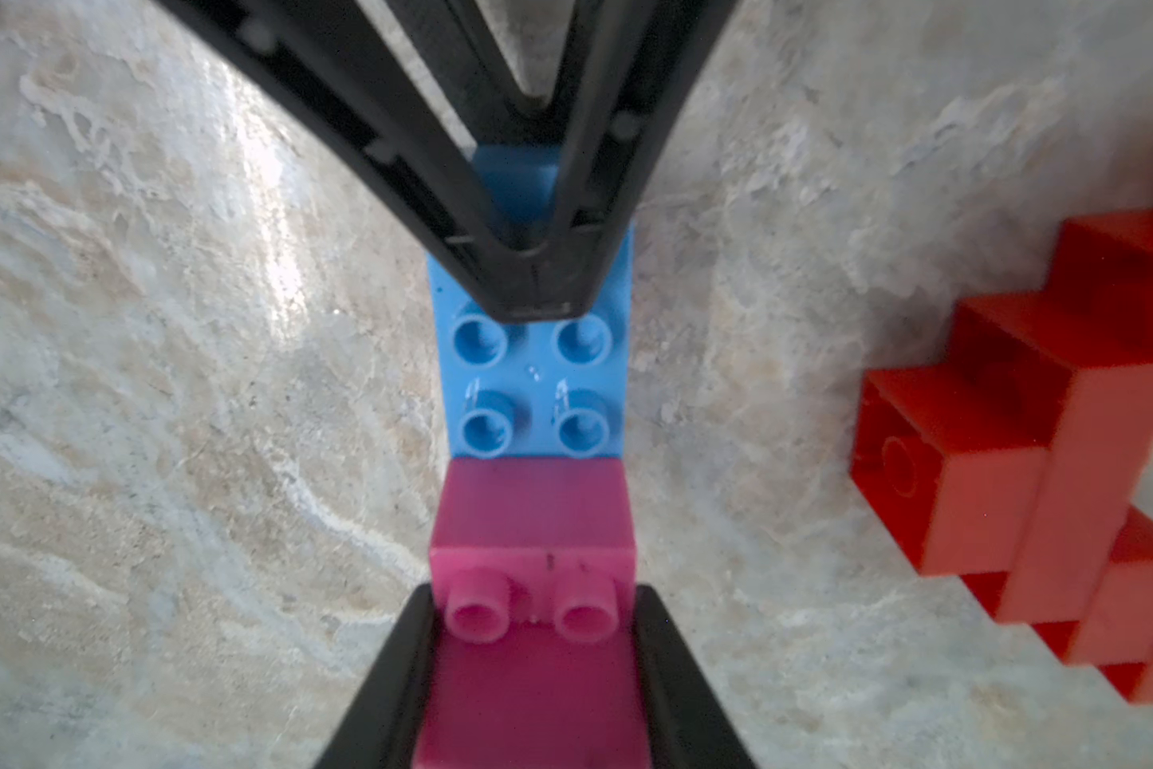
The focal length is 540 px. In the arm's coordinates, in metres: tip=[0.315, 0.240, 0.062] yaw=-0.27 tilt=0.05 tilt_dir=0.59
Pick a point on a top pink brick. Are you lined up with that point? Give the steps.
Top pink brick: pixel (532, 707)
Spot straight below the gripper: (545, 428)
Error right in the image ≈ -0.003 m
Error up in the image ≈ 0.006 m (measured in the arm's xy plane; from this camera angle, the point appears below the landing spot)
Image right, in the arm's axes = (cos(yaw), sin(yaw)) = (cos(-0.27), sin(-0.27)) = (0.964, -0.267)
Image up, in the arm's axes = (-sin(yaw), cos(yaw)) = (0.267, 0.964)
Move = error right × image right + error up × image up = -0.003 × (0.964, -0.267) + 0.006 × (0.267, 0.964) = (-0.001, 0.007) m
Target = tip + move = (0.315, 0.240) + (-0.001, 0.007) = (0.314, 0.247) m
Length of the move = √((-0.001)² + 0.007²) = 0.007 m
Lined up (within 0.02 m)? 0.007 < 0.02, so yes
